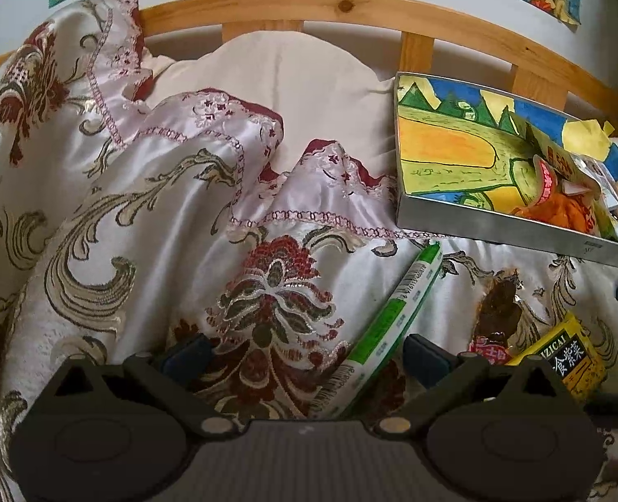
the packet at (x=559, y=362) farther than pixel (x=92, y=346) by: 0.023m
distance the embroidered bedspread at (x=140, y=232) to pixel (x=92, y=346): 0.062m
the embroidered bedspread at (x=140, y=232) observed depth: 0.136m
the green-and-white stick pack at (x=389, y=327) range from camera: 0.145m
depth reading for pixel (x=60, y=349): 0.091m
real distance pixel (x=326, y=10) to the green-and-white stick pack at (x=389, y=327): 0.414m
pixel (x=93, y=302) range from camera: 0.110m
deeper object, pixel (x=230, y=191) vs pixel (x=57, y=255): pixel (x=230, y=191)
